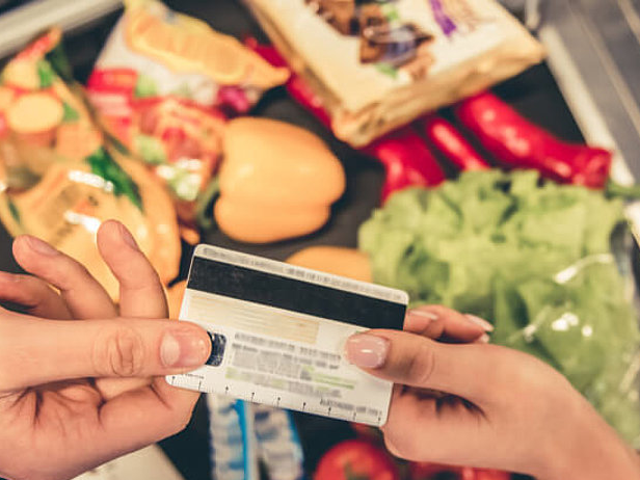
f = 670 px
1. Tell me the width of the red chili pepper at (531, 143) in the real world. In millimetres, please.
about 35 millimetres
2. What's the physical length of the white credit card at (286, 334) (millimetres)?
about 87 millimetres
3. Which is farther from the spot the photo was taken from, the red chili pepper at (531, 143) or the white credit card at (286, 334)?
the red chili pepper
4. I want to know how far the plastic produce bag at (545, 296) is from the camera. In millimetres, please.
about 421 millimetres
5. Could you estimate how far the packaged food item at (59, 164) is from the camera (millimetres)?
about 403 millimetres
